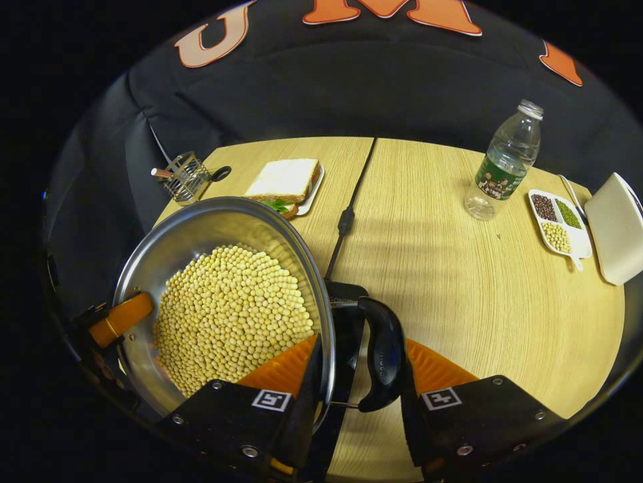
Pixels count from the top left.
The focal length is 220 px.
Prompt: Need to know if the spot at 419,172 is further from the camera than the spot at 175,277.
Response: Yep.

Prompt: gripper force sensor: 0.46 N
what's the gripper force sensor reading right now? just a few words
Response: it reads 0.46 N

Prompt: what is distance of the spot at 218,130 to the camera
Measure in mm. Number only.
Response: 499

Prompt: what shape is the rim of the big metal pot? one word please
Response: round

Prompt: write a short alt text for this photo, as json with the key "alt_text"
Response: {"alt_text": "fisheye view of a gripper by a steel pot of yellowish beans on a wooden table, with a sandwich, a plastic bottle and a divided dish nearby"}

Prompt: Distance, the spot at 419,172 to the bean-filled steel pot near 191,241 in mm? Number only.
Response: 347

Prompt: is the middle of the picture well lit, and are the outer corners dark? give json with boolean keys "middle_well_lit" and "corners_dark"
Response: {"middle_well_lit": true, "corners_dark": true}

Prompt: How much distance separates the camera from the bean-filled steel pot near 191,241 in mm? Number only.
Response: 221

